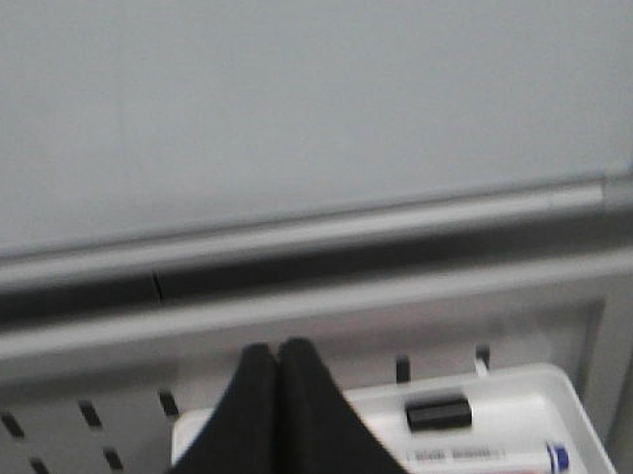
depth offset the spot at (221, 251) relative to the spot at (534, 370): -5.4 cm
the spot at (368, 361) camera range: 35.6 cm
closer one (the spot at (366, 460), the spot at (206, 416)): The spot at (366, 460)
